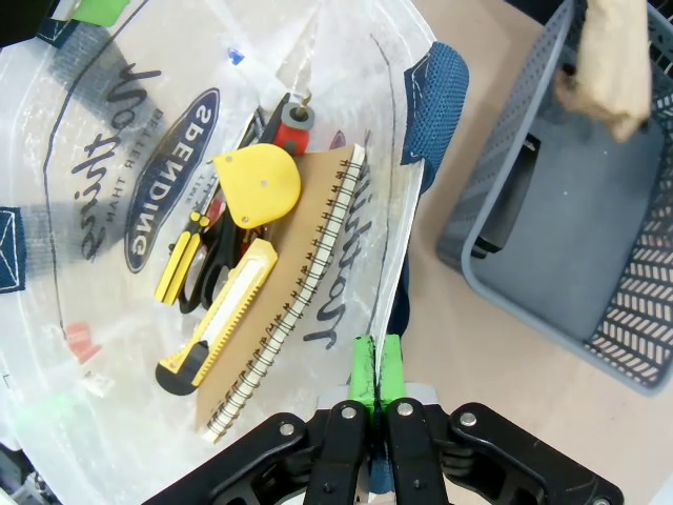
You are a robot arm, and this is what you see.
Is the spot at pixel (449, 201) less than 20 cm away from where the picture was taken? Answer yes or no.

no

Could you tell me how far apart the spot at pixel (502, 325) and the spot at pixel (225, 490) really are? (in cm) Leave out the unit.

35.9

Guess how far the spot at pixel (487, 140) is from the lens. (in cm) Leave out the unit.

35.6

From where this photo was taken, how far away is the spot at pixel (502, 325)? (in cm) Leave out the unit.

37.1

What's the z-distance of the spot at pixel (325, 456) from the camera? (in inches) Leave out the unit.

3.3

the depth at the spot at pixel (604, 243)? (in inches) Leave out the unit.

14.1

